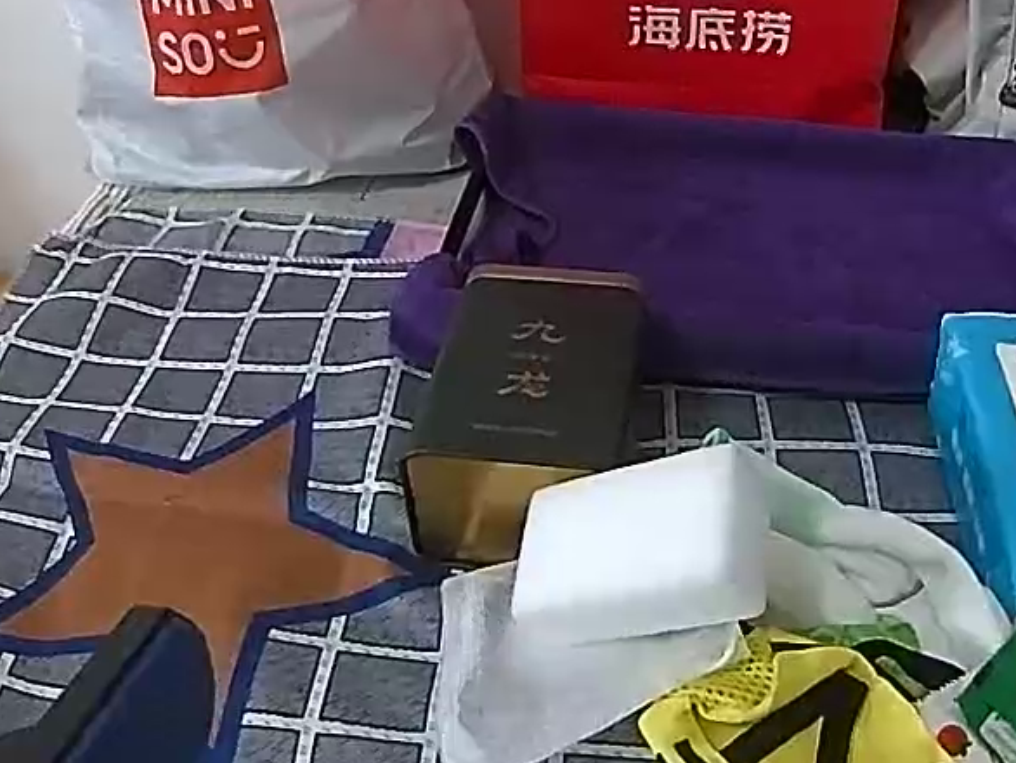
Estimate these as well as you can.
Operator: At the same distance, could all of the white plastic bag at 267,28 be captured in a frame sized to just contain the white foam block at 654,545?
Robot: no
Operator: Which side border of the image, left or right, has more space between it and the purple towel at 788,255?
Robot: left
